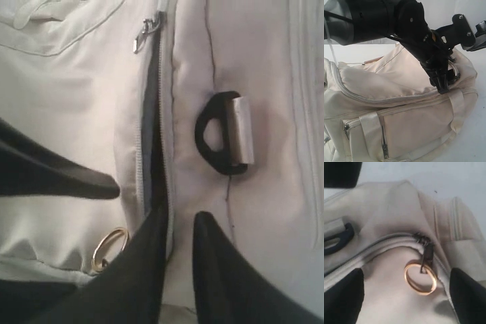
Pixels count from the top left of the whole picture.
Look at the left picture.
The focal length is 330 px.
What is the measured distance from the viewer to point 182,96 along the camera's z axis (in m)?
0.201

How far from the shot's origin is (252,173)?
0.651 feet

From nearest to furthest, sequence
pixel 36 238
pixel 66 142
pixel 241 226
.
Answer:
pixel 241 226
pixel 36 238
pixel 66 142

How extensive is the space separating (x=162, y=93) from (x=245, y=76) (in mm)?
51

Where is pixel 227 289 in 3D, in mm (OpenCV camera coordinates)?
(14, 27, 72)

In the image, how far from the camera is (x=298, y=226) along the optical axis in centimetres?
17.8

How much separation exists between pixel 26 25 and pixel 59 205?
0.242m

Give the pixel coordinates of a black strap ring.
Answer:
(212, 135)

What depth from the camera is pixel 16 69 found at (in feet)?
1.154

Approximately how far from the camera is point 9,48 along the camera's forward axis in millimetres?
368

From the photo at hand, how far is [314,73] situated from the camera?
18.6 centimetres

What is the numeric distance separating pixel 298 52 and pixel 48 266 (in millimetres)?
212

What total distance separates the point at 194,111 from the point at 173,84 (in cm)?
2.1

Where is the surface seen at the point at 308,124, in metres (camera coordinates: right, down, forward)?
(0.082, -0.021, 0.182)

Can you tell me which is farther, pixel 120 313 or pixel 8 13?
pixel 8 13

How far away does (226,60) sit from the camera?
199 mm

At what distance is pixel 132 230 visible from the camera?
0.191 m

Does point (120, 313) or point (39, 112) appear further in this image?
point (39, 112)
